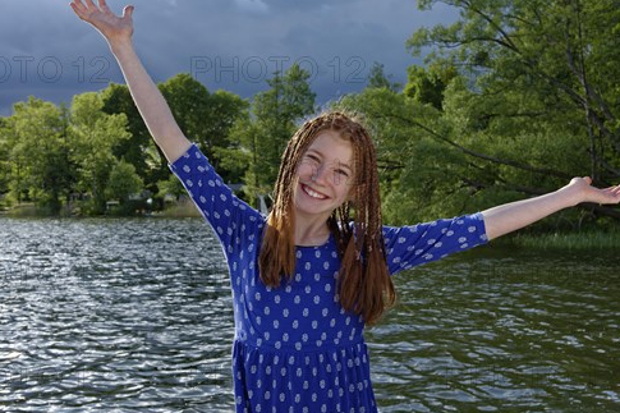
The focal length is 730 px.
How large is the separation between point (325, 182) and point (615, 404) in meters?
6.90

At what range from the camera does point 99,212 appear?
59.8 metres

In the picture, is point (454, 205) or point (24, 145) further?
point (24, 145)

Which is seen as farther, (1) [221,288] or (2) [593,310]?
(1) [221,288]

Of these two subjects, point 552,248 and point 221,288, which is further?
point 552,248

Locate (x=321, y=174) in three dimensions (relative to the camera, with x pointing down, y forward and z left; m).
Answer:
(-0.10, 2.30, -0.04)

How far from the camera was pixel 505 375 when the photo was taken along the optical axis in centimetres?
926

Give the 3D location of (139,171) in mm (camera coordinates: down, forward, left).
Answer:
(-3402, 72449, 16752)

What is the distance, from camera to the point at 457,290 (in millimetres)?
16270

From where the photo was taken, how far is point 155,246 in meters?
29.3

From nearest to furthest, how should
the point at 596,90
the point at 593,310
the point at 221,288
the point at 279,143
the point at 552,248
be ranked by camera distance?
the point at 593,310 → the point at 221,288 → the point at 552,248 → the point at 596,90 → the point at 279,143

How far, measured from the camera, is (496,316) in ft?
43.1

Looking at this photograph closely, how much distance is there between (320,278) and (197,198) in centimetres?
48

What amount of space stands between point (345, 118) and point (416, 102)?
27478mm

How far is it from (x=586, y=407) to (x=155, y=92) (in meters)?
7.03

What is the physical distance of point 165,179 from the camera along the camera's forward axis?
71.7 metres

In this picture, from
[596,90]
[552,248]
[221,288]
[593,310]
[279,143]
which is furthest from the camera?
[279,143]

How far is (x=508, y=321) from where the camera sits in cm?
1267

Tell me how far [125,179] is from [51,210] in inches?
251

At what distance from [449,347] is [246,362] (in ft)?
29.6

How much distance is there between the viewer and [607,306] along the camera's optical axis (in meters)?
14.0

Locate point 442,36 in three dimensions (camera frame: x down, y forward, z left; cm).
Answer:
(-668, 2879, -522)

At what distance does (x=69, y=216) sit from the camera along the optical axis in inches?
2267
